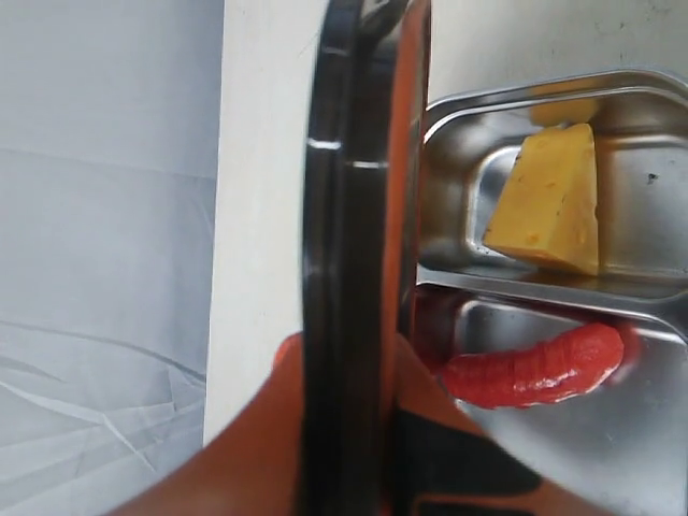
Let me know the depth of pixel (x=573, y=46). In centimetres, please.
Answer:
28.1 cm
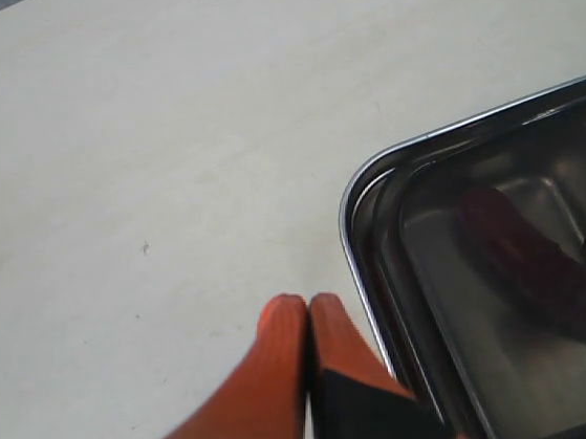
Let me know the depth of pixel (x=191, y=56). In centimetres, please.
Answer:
34.3 cm
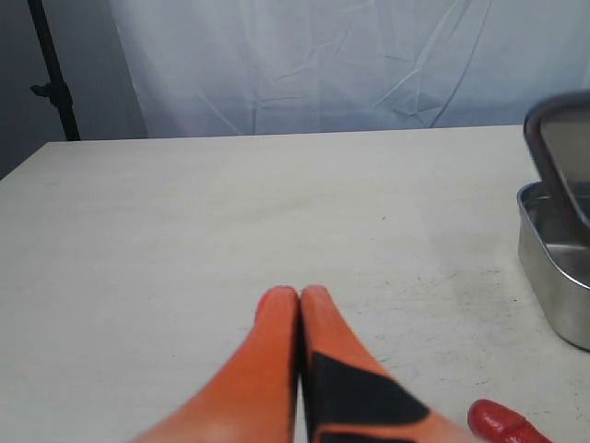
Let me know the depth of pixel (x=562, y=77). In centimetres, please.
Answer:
69.5 cm
